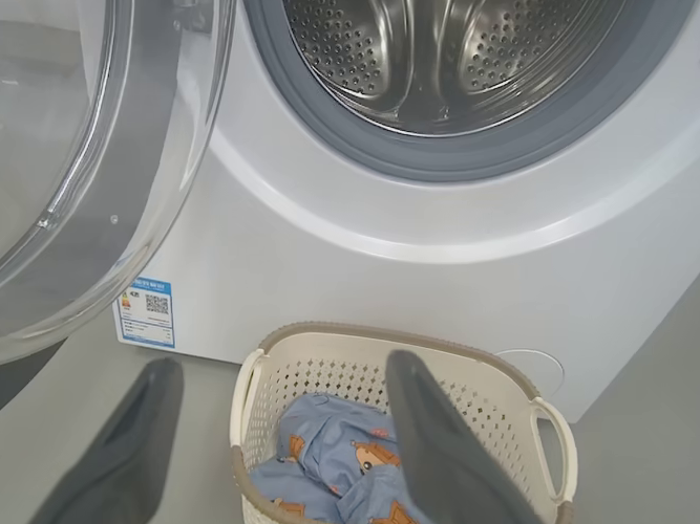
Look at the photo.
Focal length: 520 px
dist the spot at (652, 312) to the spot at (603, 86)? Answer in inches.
9 in.
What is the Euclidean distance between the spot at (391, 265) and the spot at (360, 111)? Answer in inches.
6 in.
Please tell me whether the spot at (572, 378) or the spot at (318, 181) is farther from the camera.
The spot at (572, 378).
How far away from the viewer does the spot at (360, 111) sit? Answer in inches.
18 in.
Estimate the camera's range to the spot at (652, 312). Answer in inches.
20 in.
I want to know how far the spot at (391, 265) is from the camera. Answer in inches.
20 in.
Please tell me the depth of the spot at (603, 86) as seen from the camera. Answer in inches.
16 in.
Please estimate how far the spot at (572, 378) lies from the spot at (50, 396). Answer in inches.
22 in.
